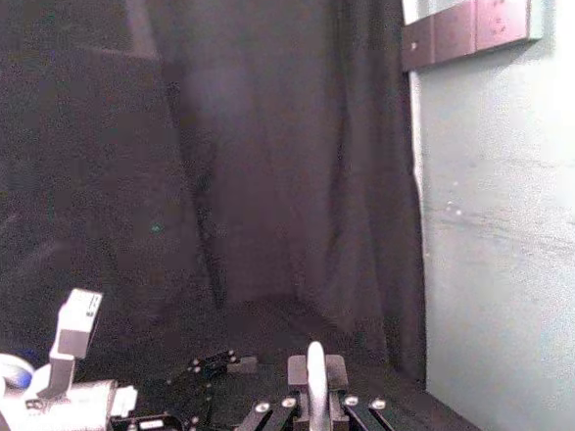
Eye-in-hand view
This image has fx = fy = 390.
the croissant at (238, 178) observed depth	not in frame
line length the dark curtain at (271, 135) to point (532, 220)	0.52 m
